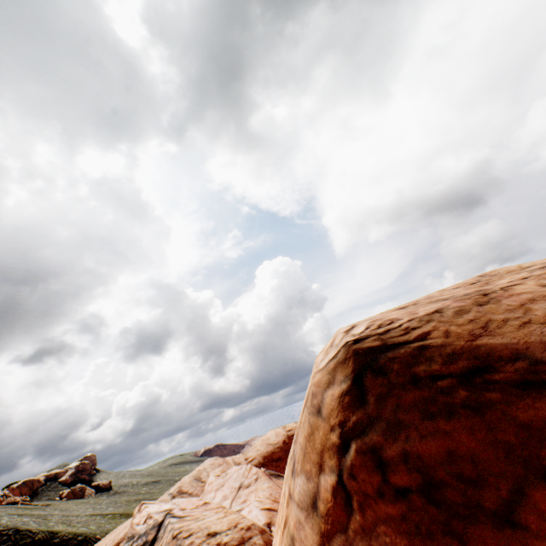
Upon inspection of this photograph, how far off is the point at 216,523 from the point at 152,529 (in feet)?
12.0

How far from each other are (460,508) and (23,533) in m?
46.0

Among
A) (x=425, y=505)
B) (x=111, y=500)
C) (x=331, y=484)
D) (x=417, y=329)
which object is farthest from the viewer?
(x=111, y=500)

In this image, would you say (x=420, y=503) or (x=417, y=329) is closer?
(x=420, y=503)

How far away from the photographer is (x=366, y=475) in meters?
3.19

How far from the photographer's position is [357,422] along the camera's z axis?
11.5 feet

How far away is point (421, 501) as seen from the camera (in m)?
2.84

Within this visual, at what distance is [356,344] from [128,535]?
60.0 ft

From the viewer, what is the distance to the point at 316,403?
4.22m

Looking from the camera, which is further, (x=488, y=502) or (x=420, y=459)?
(x=420, y=459)

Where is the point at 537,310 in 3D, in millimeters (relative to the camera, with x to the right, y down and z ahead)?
(4133, 581, 4273)

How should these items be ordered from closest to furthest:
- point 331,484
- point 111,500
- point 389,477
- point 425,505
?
point 425,505 → point 389,477 → point 331,484 → point 111,500

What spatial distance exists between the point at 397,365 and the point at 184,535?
1333cm

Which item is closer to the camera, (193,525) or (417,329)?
(417,329)

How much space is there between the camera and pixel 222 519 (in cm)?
1217

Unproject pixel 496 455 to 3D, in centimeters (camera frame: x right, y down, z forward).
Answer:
(223, 182, 271)

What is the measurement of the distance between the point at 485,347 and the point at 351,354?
5.49 ft

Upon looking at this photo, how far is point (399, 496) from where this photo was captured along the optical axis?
9.68 feet

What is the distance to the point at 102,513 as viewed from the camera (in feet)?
192

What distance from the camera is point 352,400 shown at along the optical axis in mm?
3678

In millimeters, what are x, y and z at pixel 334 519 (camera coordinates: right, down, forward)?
(773, 3076, 3412)

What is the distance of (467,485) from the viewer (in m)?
2.71

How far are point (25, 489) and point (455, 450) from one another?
388ft
